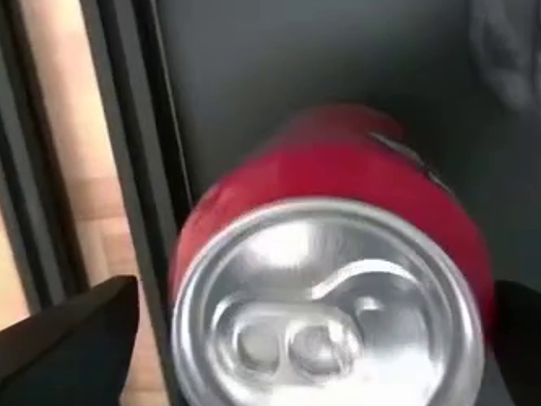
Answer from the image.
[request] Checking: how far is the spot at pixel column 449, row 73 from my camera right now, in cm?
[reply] About 19.2 cm
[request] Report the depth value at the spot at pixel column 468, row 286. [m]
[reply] About 0.086 m
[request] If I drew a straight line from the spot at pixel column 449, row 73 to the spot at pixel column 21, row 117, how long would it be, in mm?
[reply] About 163 mm
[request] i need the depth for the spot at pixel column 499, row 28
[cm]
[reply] About 18.5 cm
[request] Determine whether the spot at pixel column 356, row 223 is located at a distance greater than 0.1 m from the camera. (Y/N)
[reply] N
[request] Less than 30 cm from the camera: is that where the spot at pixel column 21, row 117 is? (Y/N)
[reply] Y
